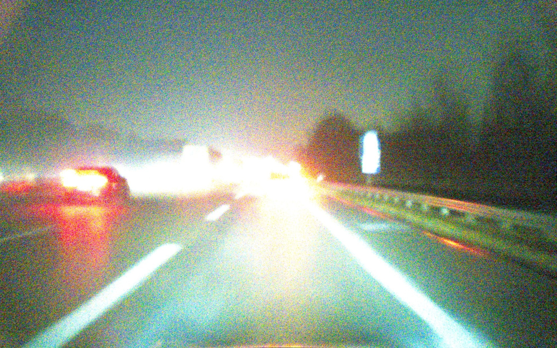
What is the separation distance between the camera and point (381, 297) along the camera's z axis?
5869 mm

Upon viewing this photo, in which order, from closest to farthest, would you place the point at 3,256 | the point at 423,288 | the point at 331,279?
the point at 423,288
the point at 331,279
the point at 3,256

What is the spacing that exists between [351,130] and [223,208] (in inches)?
578

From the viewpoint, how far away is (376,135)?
3196cm

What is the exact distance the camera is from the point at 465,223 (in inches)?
520

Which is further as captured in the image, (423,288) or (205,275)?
(205,275)

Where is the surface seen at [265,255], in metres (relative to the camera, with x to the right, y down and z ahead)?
(-0.32, 1.49, 8.67)

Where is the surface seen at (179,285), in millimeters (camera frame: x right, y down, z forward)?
(-1401, 1467, 6308)

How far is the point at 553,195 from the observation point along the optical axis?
16464 millimetres

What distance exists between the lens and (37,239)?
401 inches

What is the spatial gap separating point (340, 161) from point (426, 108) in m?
7.71

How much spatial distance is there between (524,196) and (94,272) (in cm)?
1693

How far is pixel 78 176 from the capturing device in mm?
18527

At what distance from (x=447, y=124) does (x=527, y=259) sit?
15428 mm

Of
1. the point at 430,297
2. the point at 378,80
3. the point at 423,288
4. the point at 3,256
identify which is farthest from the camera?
the point at 378,80

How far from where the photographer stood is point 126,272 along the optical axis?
7.00m

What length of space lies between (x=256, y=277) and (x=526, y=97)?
1360 centimetres

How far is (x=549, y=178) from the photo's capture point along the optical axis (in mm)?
16549

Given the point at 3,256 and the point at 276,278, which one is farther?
the point at 3,256

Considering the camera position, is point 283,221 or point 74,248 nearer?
point 74,248

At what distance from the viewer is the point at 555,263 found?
7959 millimetres

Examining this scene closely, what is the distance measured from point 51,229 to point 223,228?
14.6ft

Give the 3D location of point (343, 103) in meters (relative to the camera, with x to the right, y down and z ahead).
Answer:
(4.16, -4.39, 32.01)
